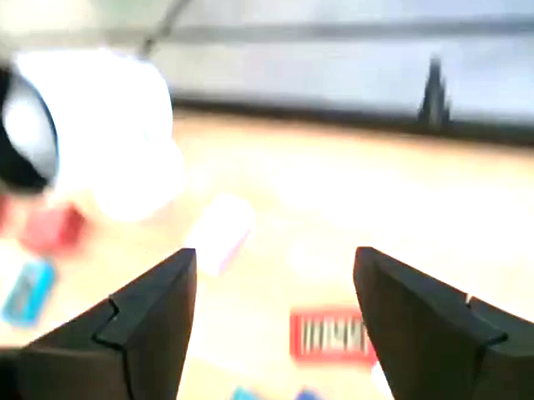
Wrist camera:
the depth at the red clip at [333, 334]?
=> The red clip at [333, 334] sits about 0.291 metres away.
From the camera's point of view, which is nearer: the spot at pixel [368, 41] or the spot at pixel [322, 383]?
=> The spot at pixel [322, 383], by the look of it.
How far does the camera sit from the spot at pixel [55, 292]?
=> Around 0.385 metres.
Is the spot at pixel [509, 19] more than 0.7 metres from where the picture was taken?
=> yep
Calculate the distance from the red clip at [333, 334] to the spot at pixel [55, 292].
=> roughly 0.277 metres
